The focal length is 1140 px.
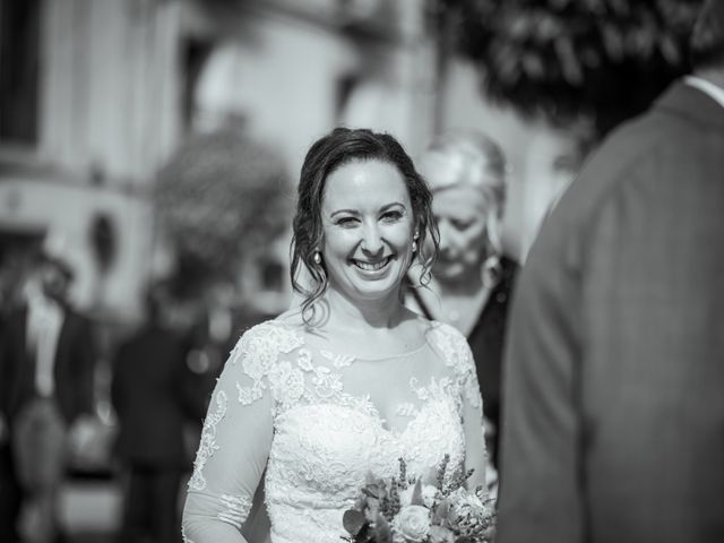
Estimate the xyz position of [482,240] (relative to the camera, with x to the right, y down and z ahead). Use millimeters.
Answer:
(463, -120, 4387)

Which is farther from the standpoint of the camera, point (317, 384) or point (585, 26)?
point (585, 26)

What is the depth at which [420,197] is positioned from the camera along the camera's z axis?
3.38m

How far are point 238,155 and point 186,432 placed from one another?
9.17 m

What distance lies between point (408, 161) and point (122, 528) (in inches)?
245

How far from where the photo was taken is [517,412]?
6.40 feet

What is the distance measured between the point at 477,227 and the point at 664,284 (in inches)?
100.0

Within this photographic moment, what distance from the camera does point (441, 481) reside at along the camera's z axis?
2.96 m

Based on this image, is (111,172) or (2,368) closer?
(2,368)

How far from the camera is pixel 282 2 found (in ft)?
74.0

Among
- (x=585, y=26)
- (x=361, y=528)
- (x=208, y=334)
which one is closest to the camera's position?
(x=361, y=528)

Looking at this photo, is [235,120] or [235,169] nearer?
[235,169]

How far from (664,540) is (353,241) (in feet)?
4.95

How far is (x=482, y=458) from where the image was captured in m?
3.39

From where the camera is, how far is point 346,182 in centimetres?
318

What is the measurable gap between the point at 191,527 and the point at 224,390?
372 millimetres

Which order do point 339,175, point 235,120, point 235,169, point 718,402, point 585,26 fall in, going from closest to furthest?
1. point 718,402
2. point 339,175
3. point 585,26
4. point 235,169
5. point 235,120

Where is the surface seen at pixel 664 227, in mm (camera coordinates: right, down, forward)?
(486, -70, 1834)

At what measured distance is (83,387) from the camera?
8609 millimetres

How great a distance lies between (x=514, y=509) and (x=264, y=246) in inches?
678

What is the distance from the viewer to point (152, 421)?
29.0ft

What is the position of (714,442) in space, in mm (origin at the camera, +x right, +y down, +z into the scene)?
(547, 266, 1773)

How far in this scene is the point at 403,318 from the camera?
3432 mm
